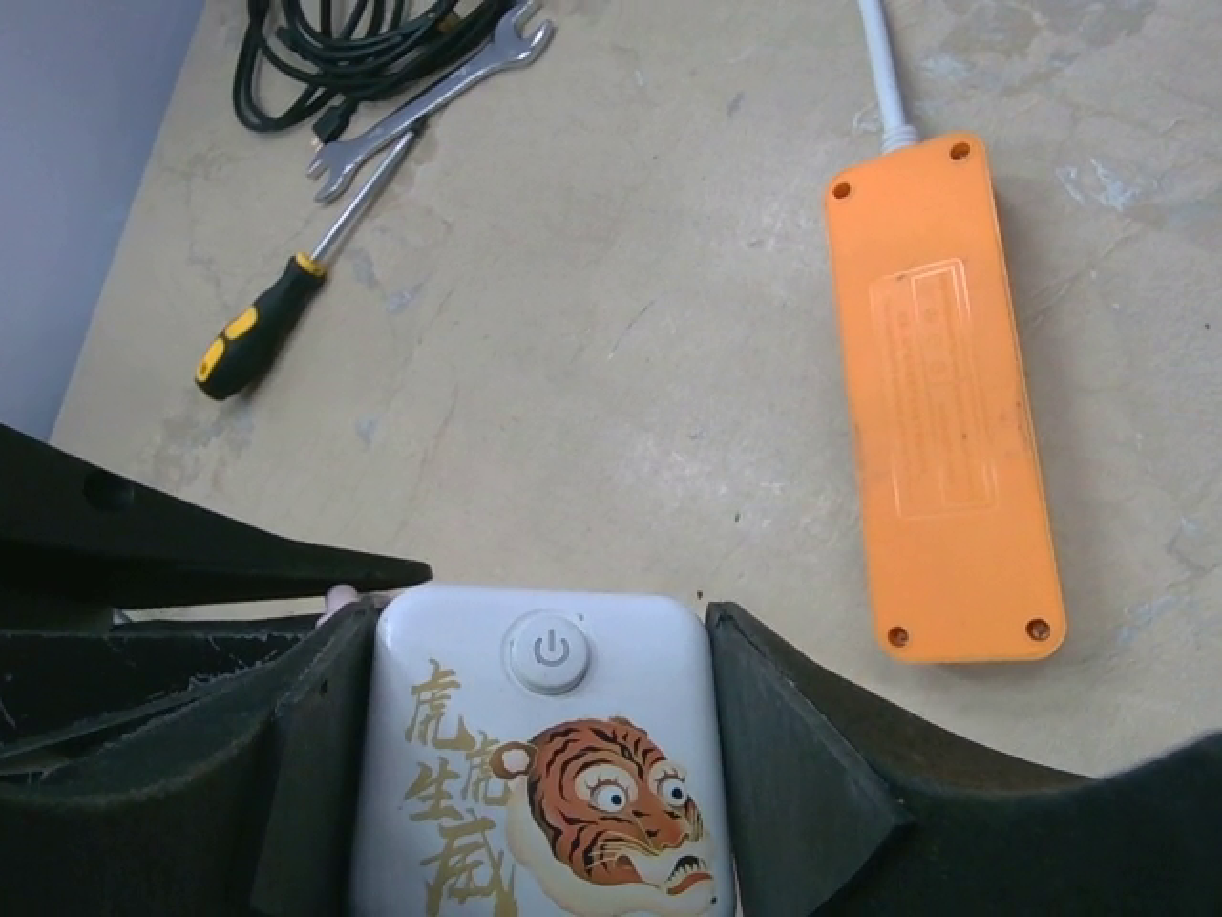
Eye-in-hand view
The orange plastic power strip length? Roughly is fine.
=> 16 cm
